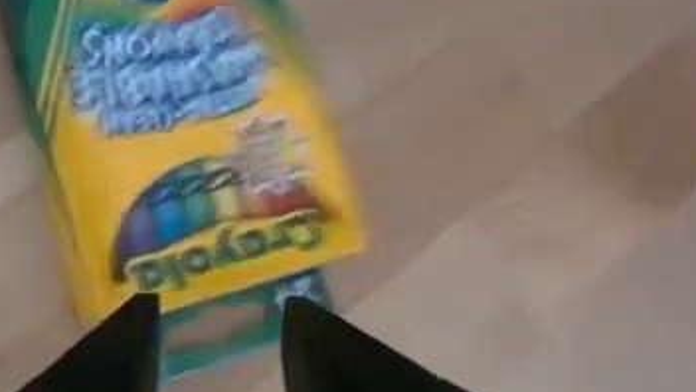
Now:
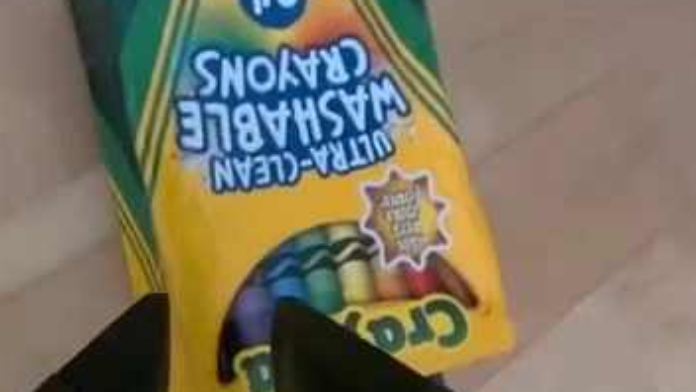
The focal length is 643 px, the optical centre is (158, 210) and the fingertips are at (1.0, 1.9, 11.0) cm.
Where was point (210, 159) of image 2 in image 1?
[98, 113]
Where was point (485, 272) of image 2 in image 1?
[339, 192]
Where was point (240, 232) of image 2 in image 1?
[126, 168]
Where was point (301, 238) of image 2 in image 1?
[179, 171]
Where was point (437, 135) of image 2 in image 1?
[296, 85]
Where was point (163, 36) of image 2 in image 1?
[55, 21]
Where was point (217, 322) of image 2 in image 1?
[110, 239]
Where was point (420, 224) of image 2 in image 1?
[281, 157]
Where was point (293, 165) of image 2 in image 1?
[168, 115]
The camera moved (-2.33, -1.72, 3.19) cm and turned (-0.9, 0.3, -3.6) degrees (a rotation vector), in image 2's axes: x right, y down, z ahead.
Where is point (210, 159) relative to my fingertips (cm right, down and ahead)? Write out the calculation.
In image 1: (98, 113)
Lens distortion: small
With the camera's turn undone = (98, 113) rotated by (0.9, -0.3, 3.6) degrees = (101, 99)
Parallax in x = 101 - 210 = -109 px
Pixels from centre = 101 - 158 = -57 px
Depth = (focal length * move right - pixels from centre * move ahead) / parallax = (643 * (-2.33) - (-57) * 3.19) / (-109) = (-1498.19 - (-181.83)) / (-109) = -1316.36 / (-109) = 12.1 cm
Right of the camera = (x - centre x) * depth / focal length = (210 - 158) * 12.1 / 643 = 1.0 cm
Down from the camera = (y - centre y) * depth / focal length = (159 - 210) * 12.1 / 643 = -1.0 cm
From the fingertips = (right, down, depth) - fingertips = (1.0, -1.0, 12.1) - (1.0, 1.9, 11.0) = (0.0, -2.9, 1.1) cm
Would the fingertips close on that exact spot? no
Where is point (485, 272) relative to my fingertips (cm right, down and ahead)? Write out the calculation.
In image 1: (339, 192)
Lens distortion: small
With the camera's turn undone = (339, 192) rotated by (0.9, -0.3, 3.6) degrees = (337, 193)
Parallax in x = 337 - 485 = -148 px
Pixels from centre = 337 - 158 = 179 px
Depth = (focal length * move right - pixels from centre * move ahead) / parallax = (643 * (-2.33) - 179 * 3.19) / (-148) = (-1498.19 - 571.01) / (-148) = -2069.2 / (-148) = 14.0 cm
Right of the camera = (x - centre x) * depth / focal length = (485 - 158) * 14.0 / 643 = 7.1 cm
Down from the camera = (y - centre y) * depth / focal length = (272 - 210) * 14.0 / 643 = 1.3 cm
From the fingertips = (right, down, depth) - fingertips = (7.1, 1.3, 14.0) - (1.0, 1.9, 11.0) = (6.1, -0.6, 3.0) cm
Would the fingertips close on that exact spot? no
